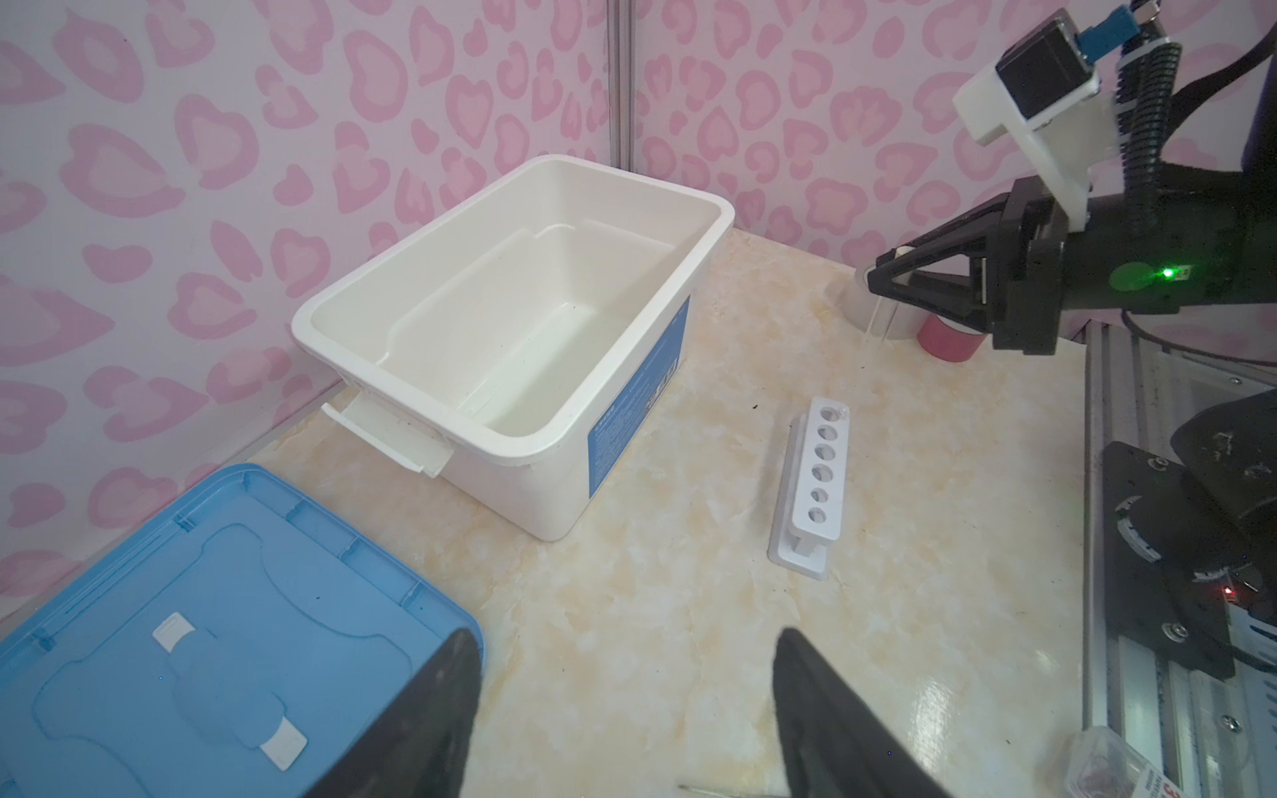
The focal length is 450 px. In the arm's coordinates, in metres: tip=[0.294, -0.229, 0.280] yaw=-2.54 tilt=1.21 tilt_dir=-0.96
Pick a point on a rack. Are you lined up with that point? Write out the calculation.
Rack: pixel (815, 476)
Where the gripper would land, going straight down: (623, 779)
Offset right in the picture ≈ 0.172 m
Offset up in the picture ≈ 0.191 m
Picture right, in the arm's axes = (cos(yaw), sin(yaw)) = (cos(-2.54), sin(-2.54)) = (-0.824, -0.566)
Picture up, in the arm's axes = (-sin(yaw), cos(yaw)) = (0.566, -0.824)
Move = offset right × picture right + offset up × picture up = 0.172 × (-0.824, -0.566) + 0.191 × (0.566, -0.824) = (-0.034, -0.255) m
New position = tip + move = (0.294, -0.229) + (-0.034, -0.255) = (0.260, -0.484) m
Distance to move = √((-0.034)² + (-0.255)²) = 0.257 m
Lined up (within 0.02 m)? 0.257 ≥ 0.02, so no
